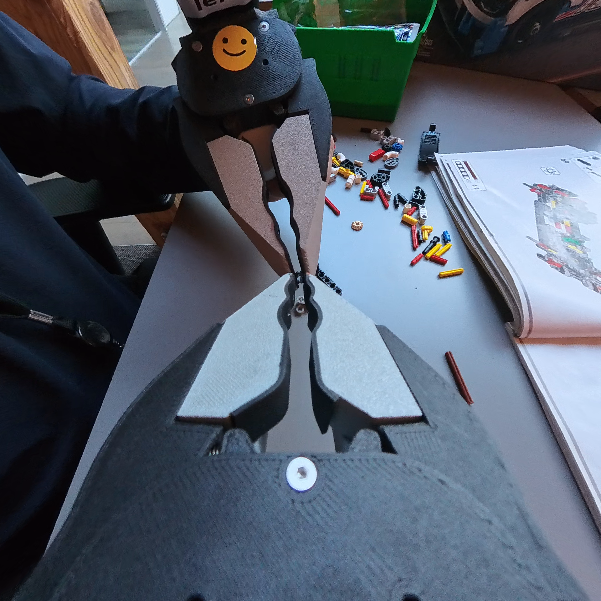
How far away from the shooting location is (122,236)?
1.288 m

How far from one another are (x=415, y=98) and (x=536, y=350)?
0.448 metres

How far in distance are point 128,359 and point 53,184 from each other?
34.5 centimetres

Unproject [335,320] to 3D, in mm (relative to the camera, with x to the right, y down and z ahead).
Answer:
(14, 8, 98)

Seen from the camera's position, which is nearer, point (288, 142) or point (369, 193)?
point (288, 142)

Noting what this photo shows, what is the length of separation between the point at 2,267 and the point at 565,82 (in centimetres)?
77.4

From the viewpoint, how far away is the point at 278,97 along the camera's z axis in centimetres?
14.7

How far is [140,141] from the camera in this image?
261 millimetres

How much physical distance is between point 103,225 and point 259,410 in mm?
1694

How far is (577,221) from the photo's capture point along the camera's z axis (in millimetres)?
254

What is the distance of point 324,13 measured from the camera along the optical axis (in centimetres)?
44.0

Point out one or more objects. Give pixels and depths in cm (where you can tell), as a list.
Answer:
- black beam (330, 281)
- open instruction booklet (536, 234): 24.4 cm
- brown axle (458, 377): 19.1 cm
- green bin (357, 71): 34.7 cm

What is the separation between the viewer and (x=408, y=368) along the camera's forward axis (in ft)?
0.256

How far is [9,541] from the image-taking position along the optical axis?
190 millimetres

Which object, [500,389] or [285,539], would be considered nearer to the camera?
[285,539]

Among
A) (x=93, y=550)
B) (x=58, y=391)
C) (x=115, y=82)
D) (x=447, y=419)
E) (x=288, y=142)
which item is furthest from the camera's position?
(x=115, y=82)

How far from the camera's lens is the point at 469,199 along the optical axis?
0.900 feet

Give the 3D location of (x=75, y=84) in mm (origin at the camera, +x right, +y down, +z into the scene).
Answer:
(-232, -223, 260)
